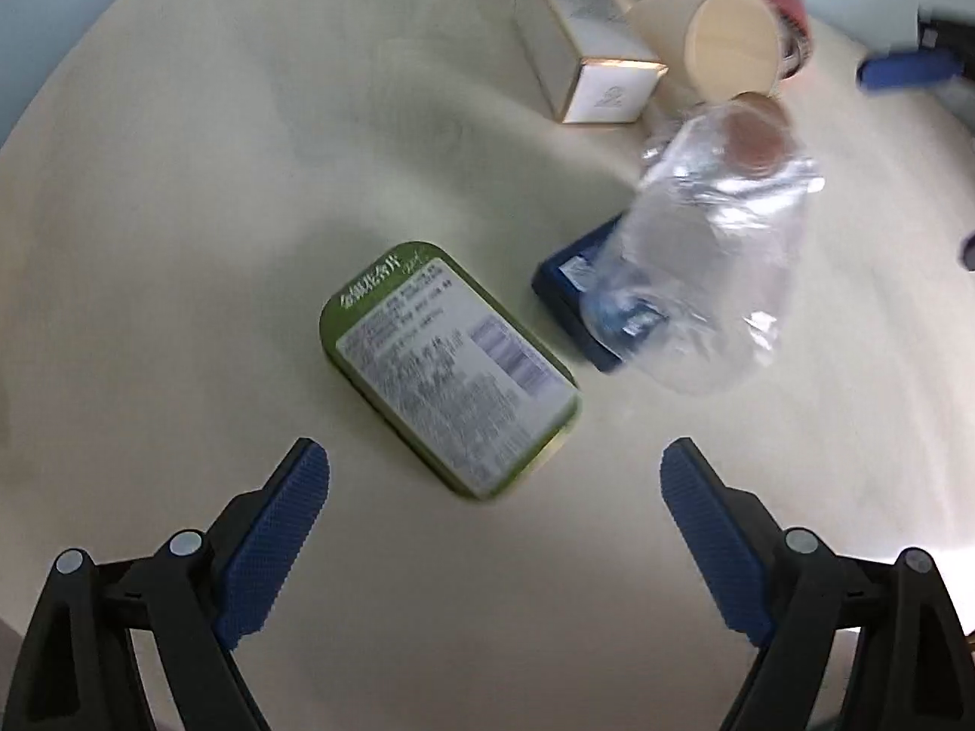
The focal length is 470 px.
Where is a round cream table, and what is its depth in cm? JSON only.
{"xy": [153, 219], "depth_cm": 19.2}
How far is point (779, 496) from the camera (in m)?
0.185
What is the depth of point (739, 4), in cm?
17.3
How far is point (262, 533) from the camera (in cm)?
7.7
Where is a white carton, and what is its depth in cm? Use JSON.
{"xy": [584, 46], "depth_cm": 20.0}
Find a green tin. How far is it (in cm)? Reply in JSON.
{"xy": [447, 367], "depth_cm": 16.1}
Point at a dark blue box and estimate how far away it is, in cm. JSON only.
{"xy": [568, 287], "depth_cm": 18.1}
